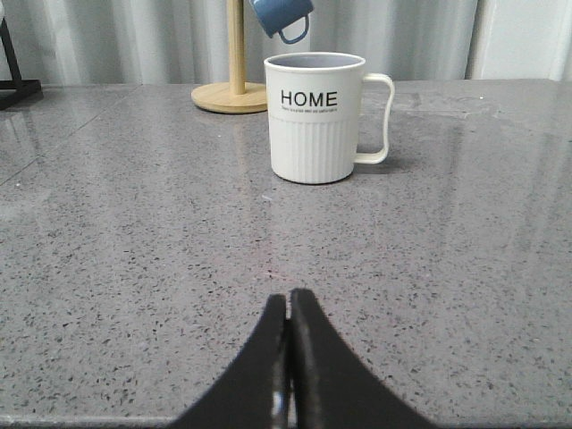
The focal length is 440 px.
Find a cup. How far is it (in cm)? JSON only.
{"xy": [315, 117], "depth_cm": 35.5}
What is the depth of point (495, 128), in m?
0.522
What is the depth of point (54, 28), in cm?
71.8
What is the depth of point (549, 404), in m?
0.189
